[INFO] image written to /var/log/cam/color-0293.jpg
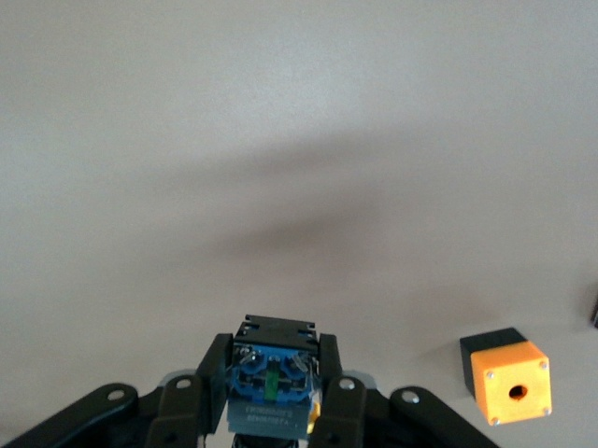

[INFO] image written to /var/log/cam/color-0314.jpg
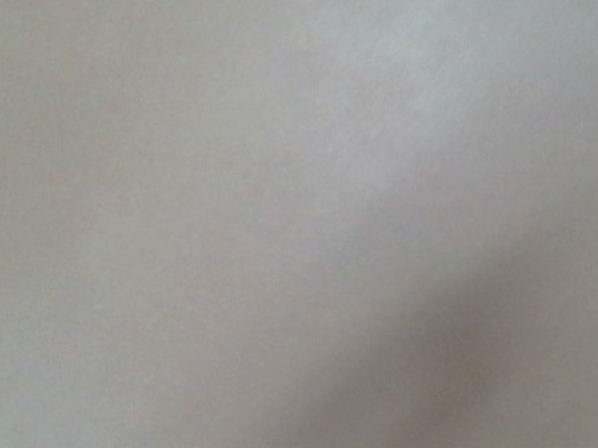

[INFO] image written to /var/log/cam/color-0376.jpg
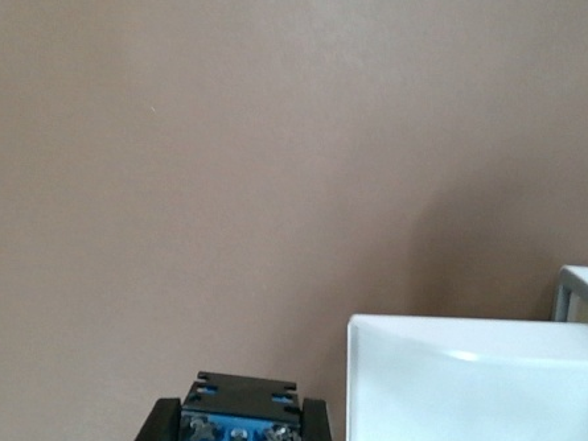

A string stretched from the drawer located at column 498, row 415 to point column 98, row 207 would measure 13.3 in.
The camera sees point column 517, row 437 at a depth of 11.3 in.
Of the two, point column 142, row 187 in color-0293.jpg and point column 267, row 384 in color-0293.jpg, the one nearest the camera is point column 267, row 384 in color-0293.jpg.
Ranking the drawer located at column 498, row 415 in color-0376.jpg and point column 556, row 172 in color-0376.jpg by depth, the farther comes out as point column 556, row 172 in color-0376.jpg.
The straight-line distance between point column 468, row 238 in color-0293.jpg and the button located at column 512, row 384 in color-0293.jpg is 6.8 in.
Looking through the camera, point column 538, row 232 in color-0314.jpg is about 18.0 in away.
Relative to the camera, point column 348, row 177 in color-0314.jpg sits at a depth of 18.6 in.
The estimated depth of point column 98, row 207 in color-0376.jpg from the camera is 16.8 in.
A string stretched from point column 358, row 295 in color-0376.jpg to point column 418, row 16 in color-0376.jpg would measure 8.3 in.
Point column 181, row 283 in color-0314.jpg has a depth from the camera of 19.6 in.
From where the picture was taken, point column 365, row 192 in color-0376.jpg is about 15.5 in away.
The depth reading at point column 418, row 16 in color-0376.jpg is 14.3 in.
